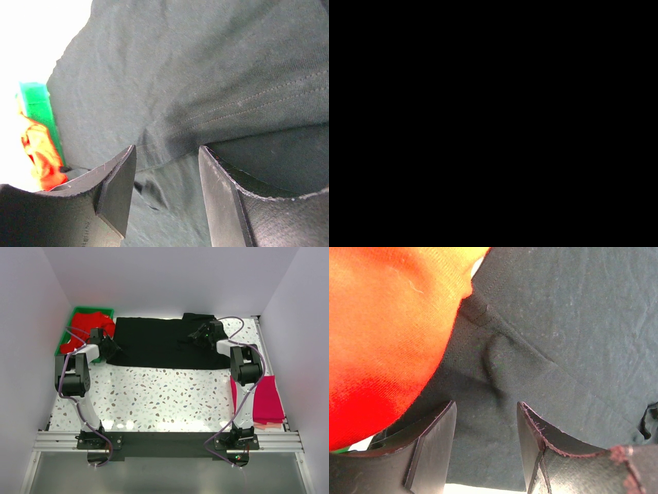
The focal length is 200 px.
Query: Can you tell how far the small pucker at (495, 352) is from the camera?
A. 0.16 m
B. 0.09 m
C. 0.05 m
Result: A
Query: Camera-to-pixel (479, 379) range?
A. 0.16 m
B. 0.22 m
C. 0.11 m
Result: A
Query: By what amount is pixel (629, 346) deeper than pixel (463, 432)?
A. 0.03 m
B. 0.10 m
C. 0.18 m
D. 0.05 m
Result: B
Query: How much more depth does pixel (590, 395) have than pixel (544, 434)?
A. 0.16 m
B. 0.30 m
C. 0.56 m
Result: A
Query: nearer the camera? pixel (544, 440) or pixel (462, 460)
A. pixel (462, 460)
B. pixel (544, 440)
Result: B
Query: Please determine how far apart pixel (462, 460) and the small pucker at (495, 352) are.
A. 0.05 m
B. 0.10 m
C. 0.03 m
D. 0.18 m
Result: B
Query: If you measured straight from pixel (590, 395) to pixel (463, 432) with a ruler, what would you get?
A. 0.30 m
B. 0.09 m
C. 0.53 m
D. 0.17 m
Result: D
